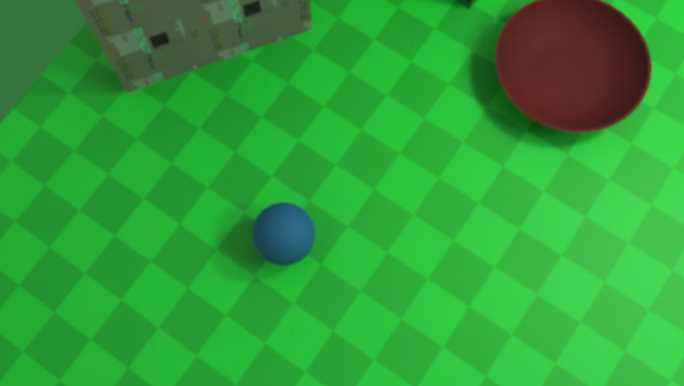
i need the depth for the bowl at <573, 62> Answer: roughly 84.8 centimeters
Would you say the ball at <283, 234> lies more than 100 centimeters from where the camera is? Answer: nope
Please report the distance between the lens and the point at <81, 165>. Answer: roughly 82.2 centimeters
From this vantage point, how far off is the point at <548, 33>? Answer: roughly 85.5 centimeters
